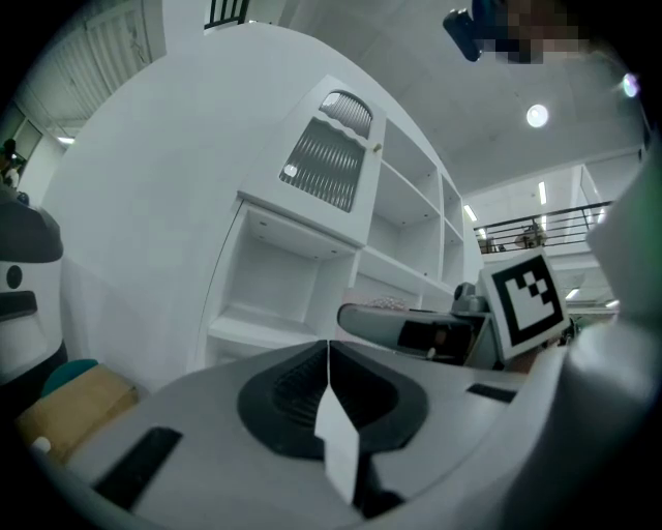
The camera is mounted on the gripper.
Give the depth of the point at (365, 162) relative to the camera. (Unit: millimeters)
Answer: 393
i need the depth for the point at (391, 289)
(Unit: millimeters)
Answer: 751
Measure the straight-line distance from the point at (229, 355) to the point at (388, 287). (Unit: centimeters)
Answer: 72.8
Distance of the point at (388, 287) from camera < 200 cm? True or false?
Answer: true
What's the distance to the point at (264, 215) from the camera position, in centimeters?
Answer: 28.7
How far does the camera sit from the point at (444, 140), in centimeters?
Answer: 298.1
